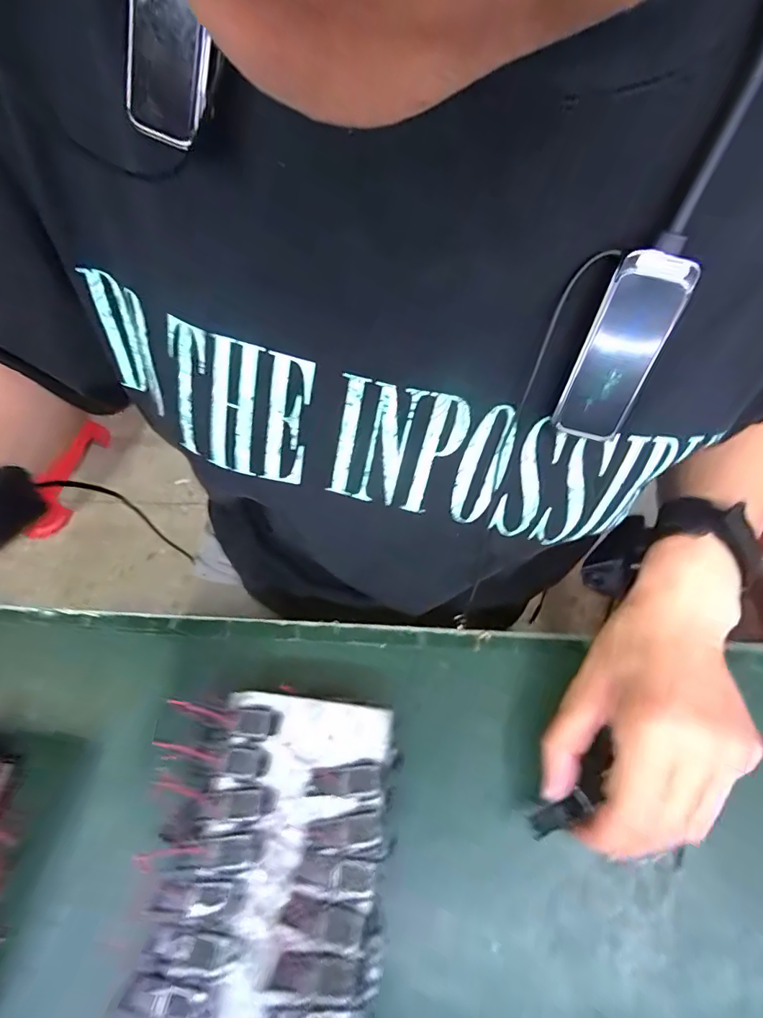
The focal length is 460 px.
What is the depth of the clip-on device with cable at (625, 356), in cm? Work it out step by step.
Edges: (669, 252), (577, 435)
True span ~ 7.4 cm
Span in pixels = sqrt((669 - 577)**2 + (435 - 252)**2) = 205 px
Distance = focal length * true span / span in pixels = 460 * 7.4 / 205 = 16.6 cm
